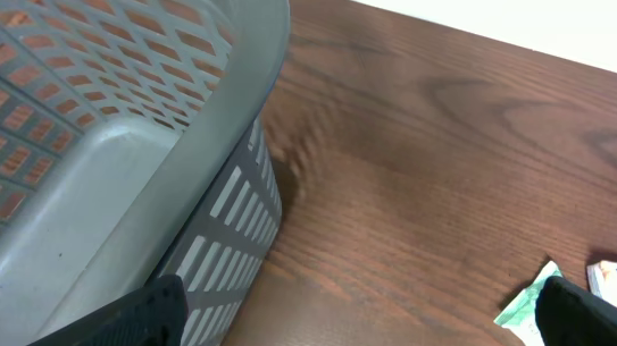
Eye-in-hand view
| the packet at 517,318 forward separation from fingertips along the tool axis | 172 mm. |
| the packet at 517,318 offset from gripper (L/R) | Right: 147 mm. |
